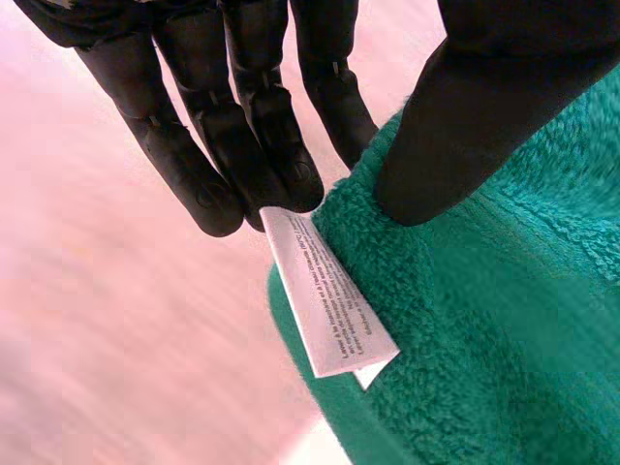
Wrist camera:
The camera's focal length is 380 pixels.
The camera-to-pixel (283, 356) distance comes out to 21.8 inches.
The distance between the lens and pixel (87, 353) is 18.9 inches.
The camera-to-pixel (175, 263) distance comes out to 20.1 inches.
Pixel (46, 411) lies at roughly 18.5 inches from the camera.
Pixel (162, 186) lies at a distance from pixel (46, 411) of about 12.4 inches.
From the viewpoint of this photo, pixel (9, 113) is 18.1 inches away.
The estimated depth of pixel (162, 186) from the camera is 19.9 inches.
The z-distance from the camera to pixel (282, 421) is 21.8 inches.
